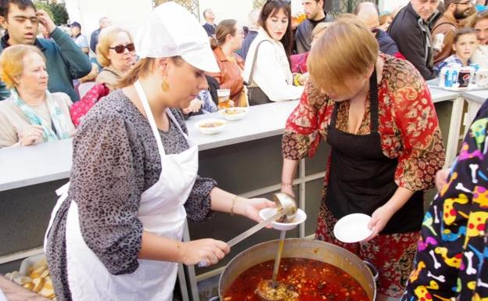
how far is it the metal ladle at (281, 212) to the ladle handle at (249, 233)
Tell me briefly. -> About 0.18 metres apart.
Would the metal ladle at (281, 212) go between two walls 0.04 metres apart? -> no
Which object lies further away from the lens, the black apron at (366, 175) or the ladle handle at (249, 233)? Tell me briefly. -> Farther: the black apron
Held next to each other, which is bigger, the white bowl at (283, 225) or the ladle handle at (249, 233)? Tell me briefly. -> The ladle handle, in real size.
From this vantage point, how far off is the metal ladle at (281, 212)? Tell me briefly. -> Looks like 1.48 metres.
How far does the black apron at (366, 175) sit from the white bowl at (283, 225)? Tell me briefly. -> Approximately 0.42 metres.
